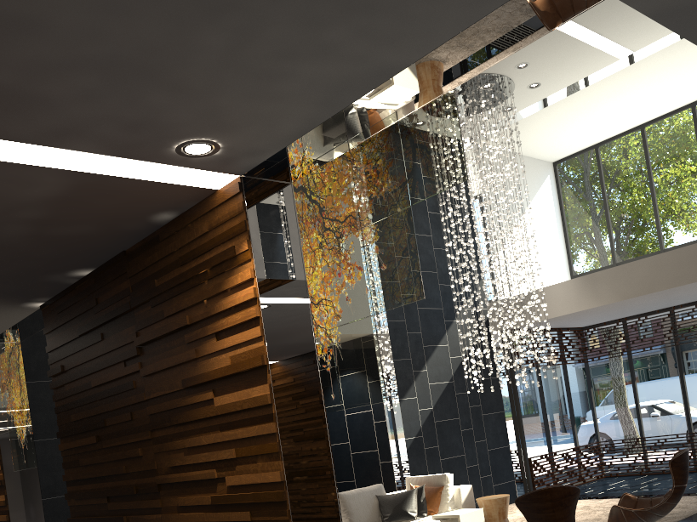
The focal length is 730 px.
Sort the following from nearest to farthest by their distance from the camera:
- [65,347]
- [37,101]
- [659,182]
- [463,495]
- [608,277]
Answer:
[37,101]
[65,347]
[463,495]
[608,277]
[659,182]

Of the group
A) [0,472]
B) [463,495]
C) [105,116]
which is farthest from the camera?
[463,495]

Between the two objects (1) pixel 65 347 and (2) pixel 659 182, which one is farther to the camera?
(2) pixel 659 182

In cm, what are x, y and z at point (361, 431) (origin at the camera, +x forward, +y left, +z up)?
(1014, -18, -239)

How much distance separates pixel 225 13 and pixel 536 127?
1064 centimetres

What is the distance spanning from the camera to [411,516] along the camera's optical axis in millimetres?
7739

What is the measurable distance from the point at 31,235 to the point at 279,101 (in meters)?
1.87

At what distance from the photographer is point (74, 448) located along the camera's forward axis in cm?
526

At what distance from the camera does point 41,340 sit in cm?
715

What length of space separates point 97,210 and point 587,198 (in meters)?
11.3

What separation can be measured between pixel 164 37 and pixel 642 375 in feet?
38.7

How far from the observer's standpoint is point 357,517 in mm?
7757

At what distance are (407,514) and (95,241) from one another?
4.91m

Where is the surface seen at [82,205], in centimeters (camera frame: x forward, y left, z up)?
(380, 131, 26)

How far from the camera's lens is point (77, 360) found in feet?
17.0

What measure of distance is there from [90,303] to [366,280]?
1852 millimetres

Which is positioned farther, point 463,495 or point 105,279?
point 463,495

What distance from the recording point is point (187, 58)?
264 centimetres

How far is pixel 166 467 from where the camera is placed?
4242 millimetres

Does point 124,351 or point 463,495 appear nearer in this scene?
point 124,351

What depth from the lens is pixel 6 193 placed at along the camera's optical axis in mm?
3522

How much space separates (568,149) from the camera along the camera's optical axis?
44.7 feet

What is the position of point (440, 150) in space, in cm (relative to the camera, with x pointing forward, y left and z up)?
(441, -53, 62)
